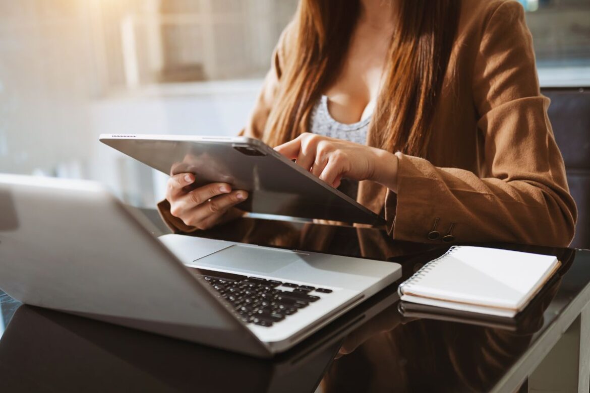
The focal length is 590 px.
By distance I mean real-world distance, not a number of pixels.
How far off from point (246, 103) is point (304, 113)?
149 cm

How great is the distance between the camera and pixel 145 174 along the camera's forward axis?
3029 mm

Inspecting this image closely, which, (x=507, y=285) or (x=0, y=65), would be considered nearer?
(x=507, y=285)

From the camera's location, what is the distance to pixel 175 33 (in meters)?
2.83

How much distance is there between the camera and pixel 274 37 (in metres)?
2.61

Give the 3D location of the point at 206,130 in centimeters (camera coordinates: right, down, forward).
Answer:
(-42, -31, 277)

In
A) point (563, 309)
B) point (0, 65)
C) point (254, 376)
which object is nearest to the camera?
point (254, 376)

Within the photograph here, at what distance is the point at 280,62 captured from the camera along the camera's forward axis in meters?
1.36

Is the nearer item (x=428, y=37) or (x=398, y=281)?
(x=398, y=281)

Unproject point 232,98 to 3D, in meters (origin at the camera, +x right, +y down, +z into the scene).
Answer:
(-0.29, -0.45, 2.69)

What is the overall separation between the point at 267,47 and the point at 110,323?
224cm

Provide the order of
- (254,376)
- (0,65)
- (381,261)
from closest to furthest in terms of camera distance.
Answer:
(254,376), (381,261), (0,65)

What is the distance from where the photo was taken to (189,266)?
67cm

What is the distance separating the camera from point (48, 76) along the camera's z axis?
2818 mm

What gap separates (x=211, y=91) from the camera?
2.75 metres

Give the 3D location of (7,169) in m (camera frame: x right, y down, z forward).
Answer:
(-1.29, -0.12, 2.65)

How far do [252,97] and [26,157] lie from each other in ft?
3.57

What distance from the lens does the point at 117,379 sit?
443mm

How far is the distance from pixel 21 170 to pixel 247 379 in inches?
102

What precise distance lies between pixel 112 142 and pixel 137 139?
8 cm

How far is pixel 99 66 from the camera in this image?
9.89ft

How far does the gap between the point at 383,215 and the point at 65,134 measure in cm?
227

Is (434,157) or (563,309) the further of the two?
(434,157)
